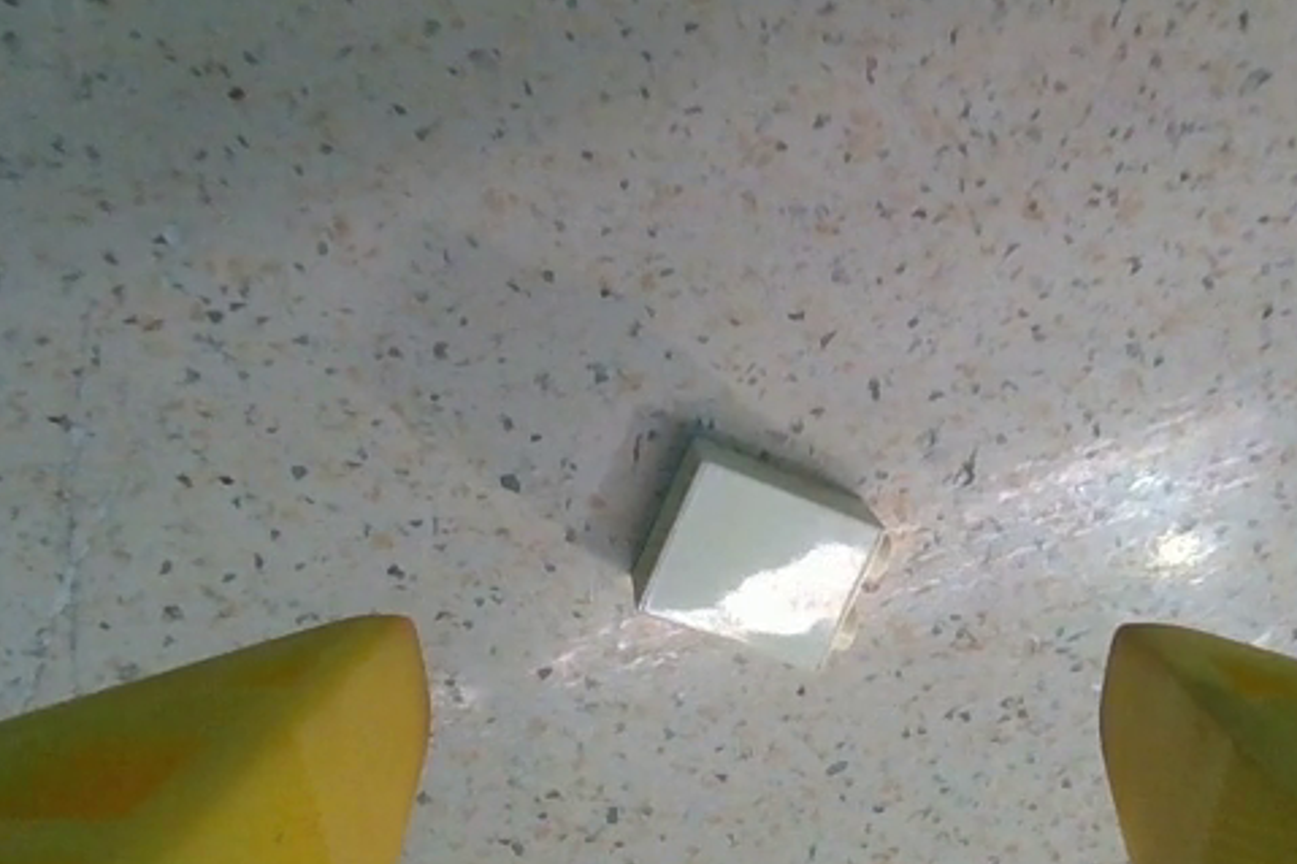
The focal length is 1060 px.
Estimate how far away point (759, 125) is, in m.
0.20
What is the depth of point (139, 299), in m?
0.19
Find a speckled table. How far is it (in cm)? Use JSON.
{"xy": [1181, 134], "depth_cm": 21.1}
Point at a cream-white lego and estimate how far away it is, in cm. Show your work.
Location: (751, 551)
Endpoints: (722, 634), (796, 468)
Size in the image = √((796 - 722)² + (634 - 468)²) = 182 px
Actual size ≈ 3.4 cm
Depth = focal length · actual size / size in the image = 1060 · 3.4 / 182 = 19.8 cm
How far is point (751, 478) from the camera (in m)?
0.19
